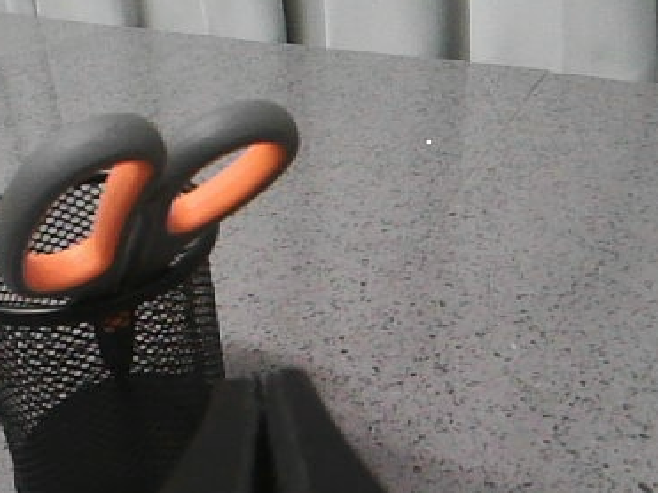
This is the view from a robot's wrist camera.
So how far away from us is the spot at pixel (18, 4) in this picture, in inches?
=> 32.3
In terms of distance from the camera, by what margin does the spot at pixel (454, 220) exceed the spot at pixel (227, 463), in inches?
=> 14.4
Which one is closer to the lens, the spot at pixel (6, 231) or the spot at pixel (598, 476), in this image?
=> spot at pixel (6, 231)
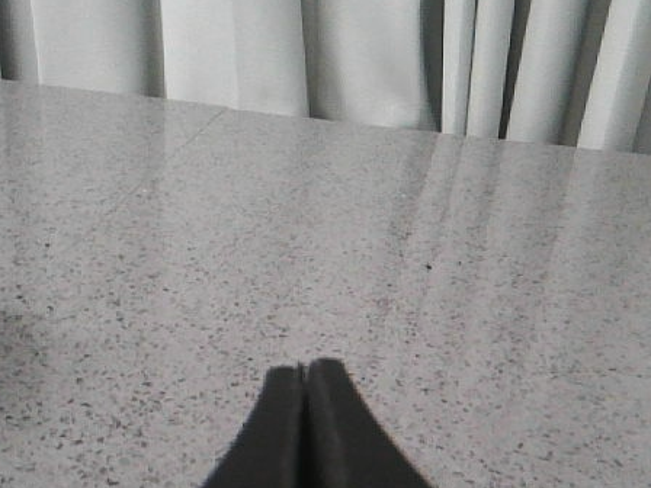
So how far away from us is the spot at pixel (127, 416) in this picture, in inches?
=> 9.7
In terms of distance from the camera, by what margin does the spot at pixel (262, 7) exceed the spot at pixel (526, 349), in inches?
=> 11.0
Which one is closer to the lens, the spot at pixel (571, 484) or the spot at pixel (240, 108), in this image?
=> spot at pixel (571, 484)
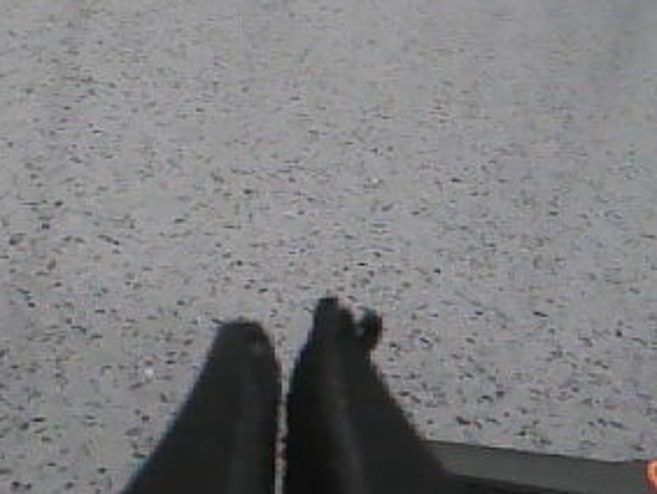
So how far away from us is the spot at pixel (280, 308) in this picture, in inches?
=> 11.4
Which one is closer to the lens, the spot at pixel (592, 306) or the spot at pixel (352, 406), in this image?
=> spot at pixel (352, 406)
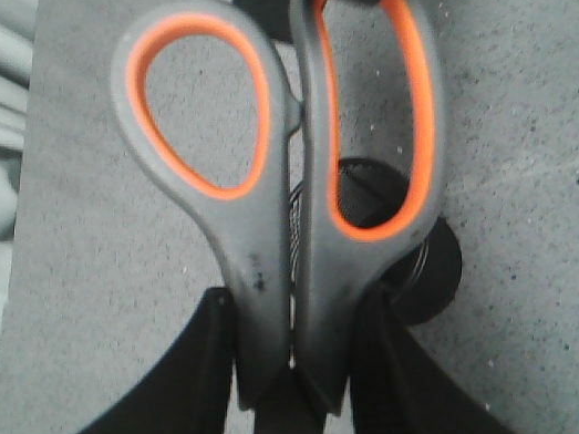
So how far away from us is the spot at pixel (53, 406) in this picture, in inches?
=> 19.7
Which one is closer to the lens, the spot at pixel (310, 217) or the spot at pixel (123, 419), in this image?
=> spot at pixel (123, 419)
